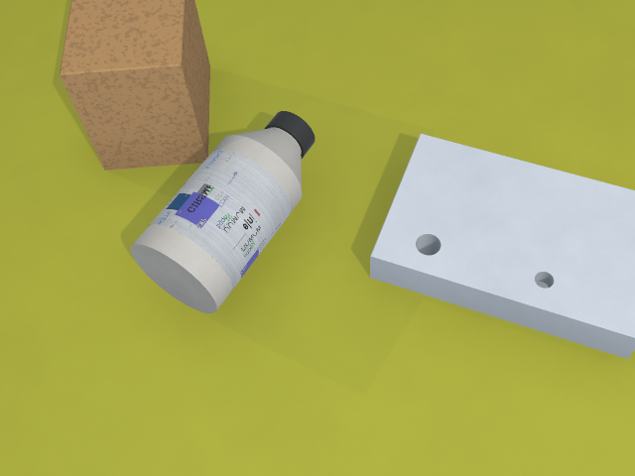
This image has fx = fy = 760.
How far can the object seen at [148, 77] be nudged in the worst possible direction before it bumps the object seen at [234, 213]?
2.1 cm
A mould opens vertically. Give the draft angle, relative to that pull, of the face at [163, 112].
0°
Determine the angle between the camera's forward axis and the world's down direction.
32°
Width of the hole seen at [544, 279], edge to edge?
1.0 cm
